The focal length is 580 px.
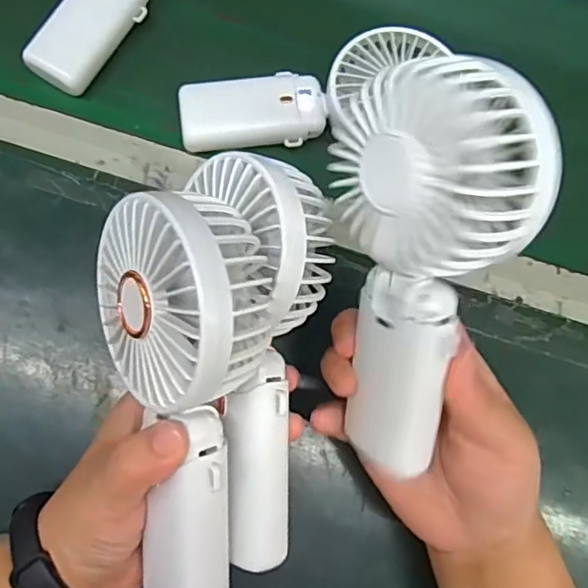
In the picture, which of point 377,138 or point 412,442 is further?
point 412,442

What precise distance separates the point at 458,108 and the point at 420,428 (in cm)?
14.3

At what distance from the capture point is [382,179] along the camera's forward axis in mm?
233

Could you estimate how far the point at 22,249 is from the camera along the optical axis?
13.48 inches

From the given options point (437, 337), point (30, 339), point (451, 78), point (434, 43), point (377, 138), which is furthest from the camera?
point (434, 43)

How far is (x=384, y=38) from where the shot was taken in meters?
0.37

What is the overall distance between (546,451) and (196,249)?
276 mm

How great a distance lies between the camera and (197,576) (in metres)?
0.26

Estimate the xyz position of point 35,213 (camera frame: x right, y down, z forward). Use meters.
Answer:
(-0.160, -0.050, 0.342)

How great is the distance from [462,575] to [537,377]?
13.1 cm

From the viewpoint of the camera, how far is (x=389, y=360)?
268mm

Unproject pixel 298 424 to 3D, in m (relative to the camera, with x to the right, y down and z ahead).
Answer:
(0.001, 0.060, 0.285)

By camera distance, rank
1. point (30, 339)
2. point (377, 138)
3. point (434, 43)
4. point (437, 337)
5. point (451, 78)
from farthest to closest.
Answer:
1. point (434, 43)
2. point (30, 339)
3. point (437, 337)
4. point (377, 138)
5. point (451, 78)

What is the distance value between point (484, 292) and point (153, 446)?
24.1 centimetres

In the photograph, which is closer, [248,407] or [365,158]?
[365,158]

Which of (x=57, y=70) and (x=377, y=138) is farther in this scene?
(x=57, y=70)

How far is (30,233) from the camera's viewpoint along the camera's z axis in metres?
0.34

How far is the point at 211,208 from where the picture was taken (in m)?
0.23

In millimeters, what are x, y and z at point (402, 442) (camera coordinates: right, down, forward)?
(48, 65, 279)

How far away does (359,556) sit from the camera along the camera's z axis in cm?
35.7

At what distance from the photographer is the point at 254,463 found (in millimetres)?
269

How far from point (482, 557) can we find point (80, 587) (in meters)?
0.19

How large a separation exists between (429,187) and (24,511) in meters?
0.24
